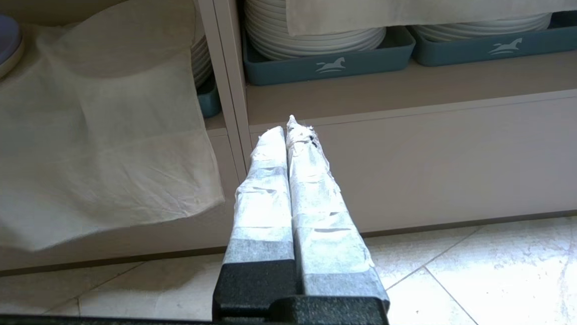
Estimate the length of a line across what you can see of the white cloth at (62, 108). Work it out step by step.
Physical size ≈ 35.3 cm
Endpoints: (45, 27), (90, 233)
Size in the image = √((90 - 45)² + (233 - 27)²) = 211 px
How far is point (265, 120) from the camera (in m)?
0.45
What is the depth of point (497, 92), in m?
0.44
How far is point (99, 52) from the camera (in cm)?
47.6
